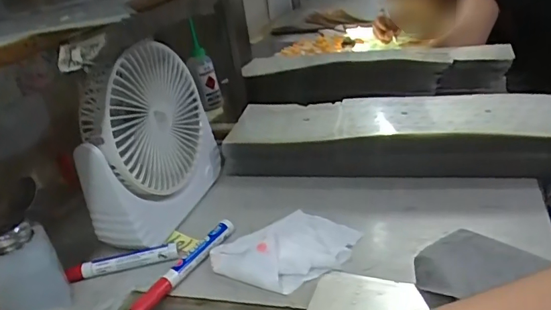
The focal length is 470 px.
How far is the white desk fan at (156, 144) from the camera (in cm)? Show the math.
Endpoints: (147, 39), (147, 247)
Physical span ≈ 23.4 cm
Span in pixels = 247 - 39 = 208 px
Depth = focal length × physical span / span in pixels = 470 × 23.4 / 208 = 52.9 cm
